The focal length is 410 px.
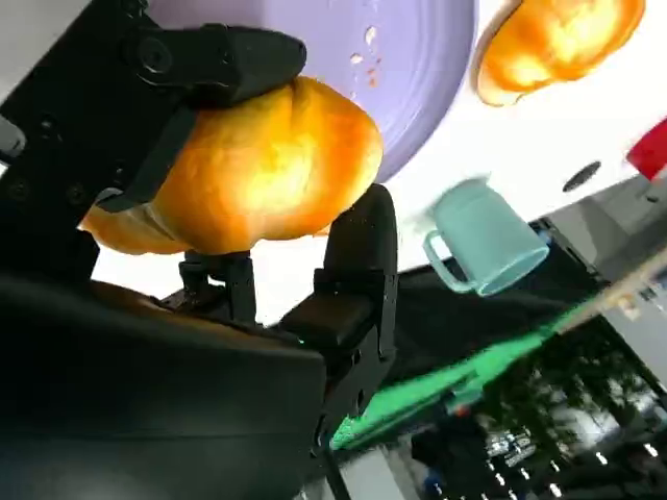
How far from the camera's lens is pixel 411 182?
13.97 inches

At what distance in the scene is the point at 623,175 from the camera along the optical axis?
61.4cm

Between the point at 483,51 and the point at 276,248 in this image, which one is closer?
the point at 483,51

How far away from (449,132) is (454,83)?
8.4cm

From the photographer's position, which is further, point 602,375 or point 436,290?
point 602,375

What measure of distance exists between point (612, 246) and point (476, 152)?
5.018 feet

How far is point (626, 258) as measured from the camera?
5.003 feet

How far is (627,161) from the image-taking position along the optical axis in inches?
22.67

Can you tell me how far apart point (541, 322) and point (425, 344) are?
0.258 metres

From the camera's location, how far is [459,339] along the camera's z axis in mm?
786

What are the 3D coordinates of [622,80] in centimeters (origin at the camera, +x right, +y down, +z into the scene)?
(26.8, -16.1, 37.5)

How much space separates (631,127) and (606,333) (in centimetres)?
385.1

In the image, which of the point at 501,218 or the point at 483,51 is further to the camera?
the point at 501,218

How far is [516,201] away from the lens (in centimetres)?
50.6

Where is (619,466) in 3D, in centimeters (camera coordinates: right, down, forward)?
(316.7, 235.8, 448.1)

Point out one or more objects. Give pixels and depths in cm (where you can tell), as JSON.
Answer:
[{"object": "plate", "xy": [417, 61], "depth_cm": 23.2}, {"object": "bread", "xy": [261, 167]}]

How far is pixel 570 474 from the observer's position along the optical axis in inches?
185.44

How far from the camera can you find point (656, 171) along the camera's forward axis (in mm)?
538
